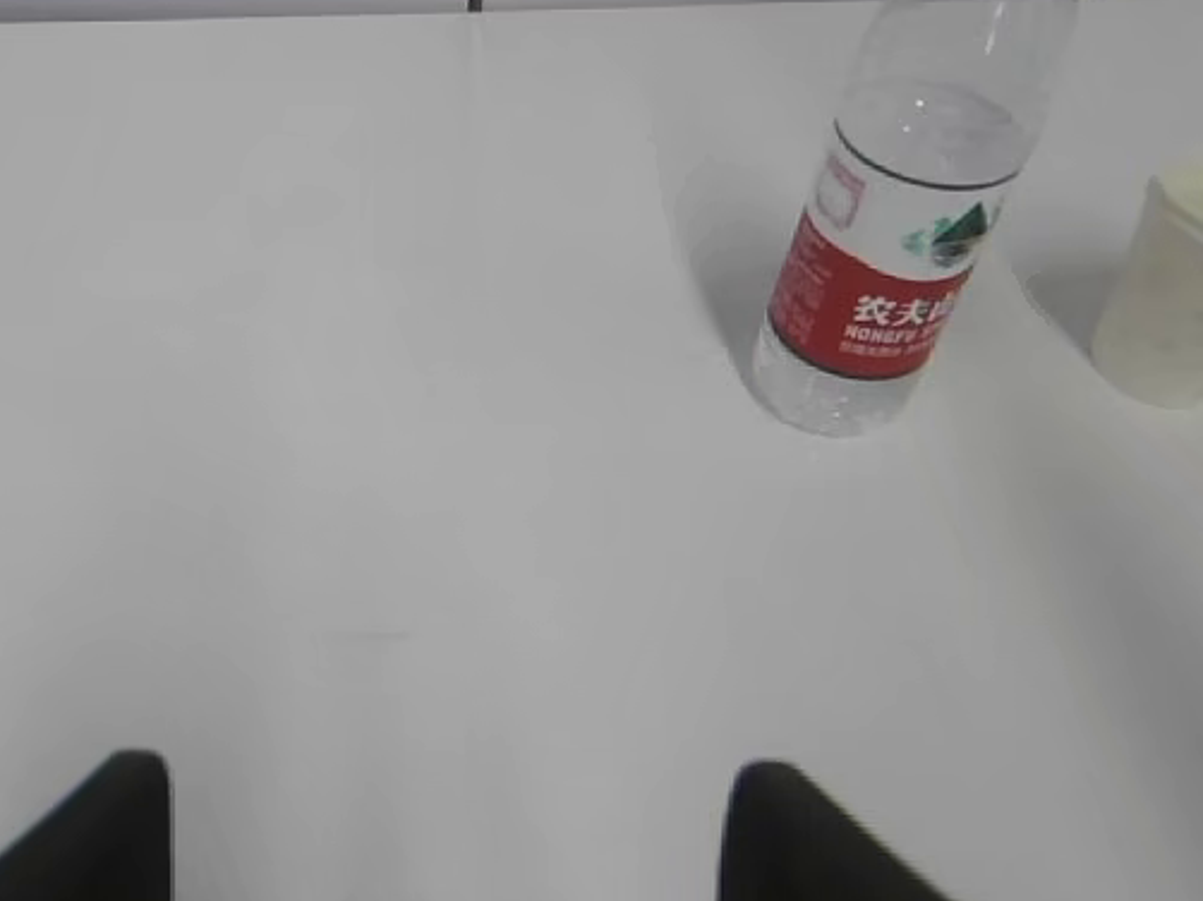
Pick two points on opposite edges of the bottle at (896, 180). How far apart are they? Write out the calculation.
True span ≈ 6.1 cm
Opposite edges: (825, 155), (999, 217)
Apparent span = sqrt((999 - 825)^2 + (217 - 155)^2) = 185 px
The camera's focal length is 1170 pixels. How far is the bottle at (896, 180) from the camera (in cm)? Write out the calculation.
Distance from the camera = focal length * true span / apparent span = 1170 * 6.1 / 185 = 38.6 cm
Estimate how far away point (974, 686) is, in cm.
40.1
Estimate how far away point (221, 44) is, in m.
0.660
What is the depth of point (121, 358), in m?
0.495
